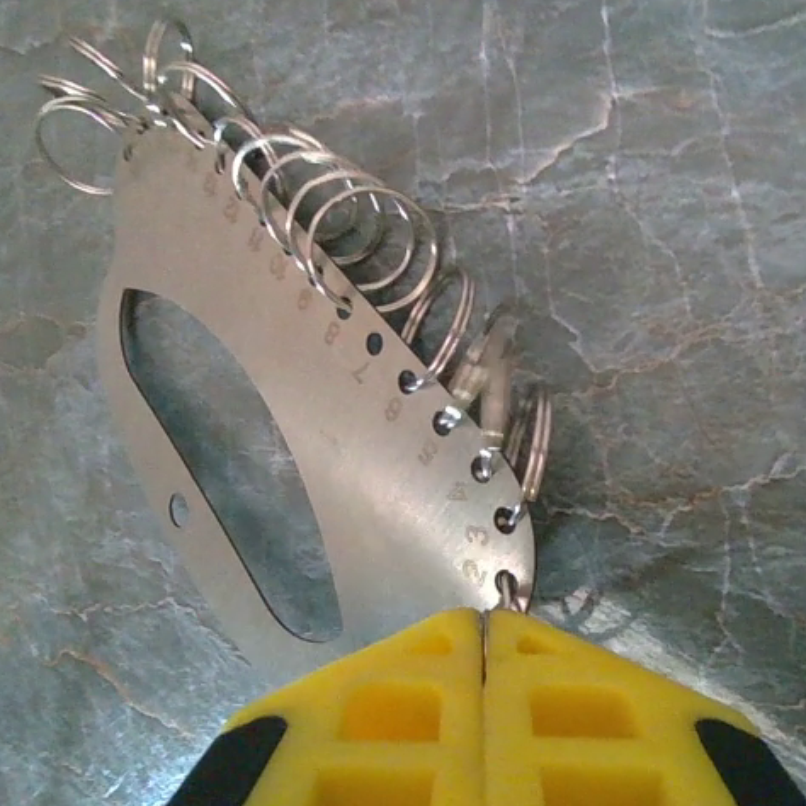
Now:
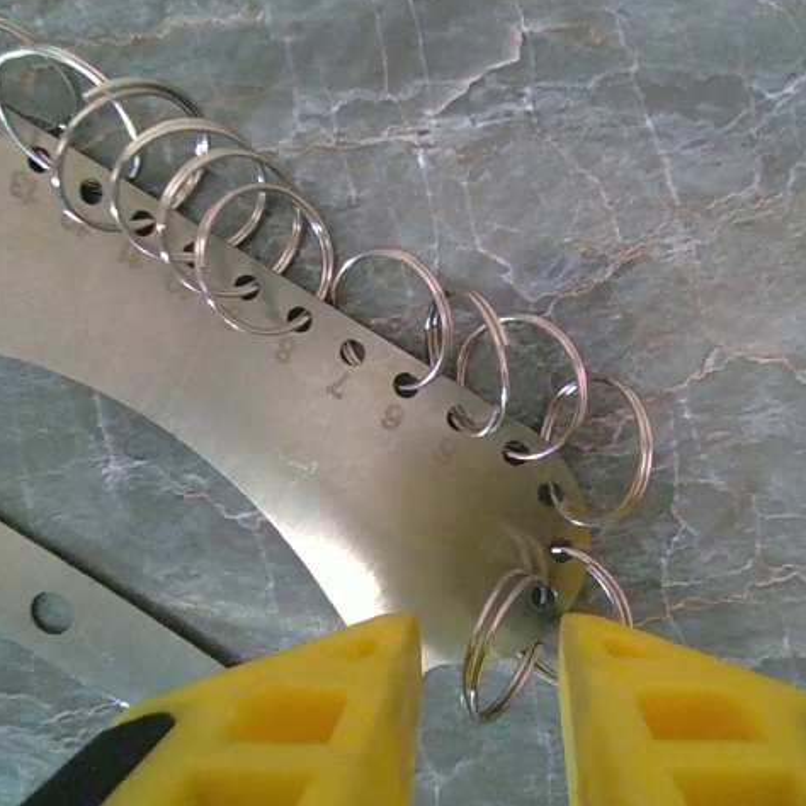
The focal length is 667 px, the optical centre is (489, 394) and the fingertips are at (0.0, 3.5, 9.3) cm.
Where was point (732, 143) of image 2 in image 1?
out of view
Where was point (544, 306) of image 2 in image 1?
[607, 380]
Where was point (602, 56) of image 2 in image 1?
[691, 121]
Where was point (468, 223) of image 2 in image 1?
[545, 289]
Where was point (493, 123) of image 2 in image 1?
[577, 191]
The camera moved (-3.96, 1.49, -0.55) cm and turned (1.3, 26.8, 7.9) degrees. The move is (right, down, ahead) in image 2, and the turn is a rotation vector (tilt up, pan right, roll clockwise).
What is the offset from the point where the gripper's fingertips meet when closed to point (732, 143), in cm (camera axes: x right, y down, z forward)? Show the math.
Same point in image 1: out of view, so can't triangulate
Depth ≈ 10.2 cm
Right of the camera = (x − centre x) × depth ÷ focal length = (732 − 489) × 10.2 ÷ 667 = 3.7 cm
Down from the camera = (y − centre y) × depth ÷ focal length = (143 − 394) × 10.2 ÷ 667 = -3.8 cm
From the fingertips = (right, down, depth) − fingertips = (3.7, -3.8, 10.2) − (0.0, 3.5, 9.3) = (3.7, -7.3, 0.9) cm
Between the fingers? no
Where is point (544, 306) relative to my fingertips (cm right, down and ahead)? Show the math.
Same point in image 1: (607, 380)
Lens distortion: small
Corrected for the turn = (607, 380) rotated by (-1.3, -26.8, -7.9) degrees = (287, 401)
Shift in x = 287 − 544 = -257 px
Pixels from centre = 287 − 489 = -202 px
Depth = (focal length × move right − pixels from centre × move ahead) ÷ shift = (667 × (-3.96) − (-202) × (-0.55)) ÷ (-257) = (-2641.32 − 111.1) ÷ (-257) = -2752.42 ÷ (-257) = 10.7 cm
Right of the camera = (x − centre x) × depth ÷ focal length = (544 − 489) × 10.7 ÷ 667 = 0.9 cm
Down from the camera = (y − centre y) × depth ÷ focal length = (306 − 394) × 10.7 ÷ 667 = -1.4 cm
From the fingertips = (right, down, depth) − fingertips = (0.9, -1.4, 10.7) − (0.0, 3.5, 9.3) = (0.9, -4.9, 1.4) cm
Between the fingers? no
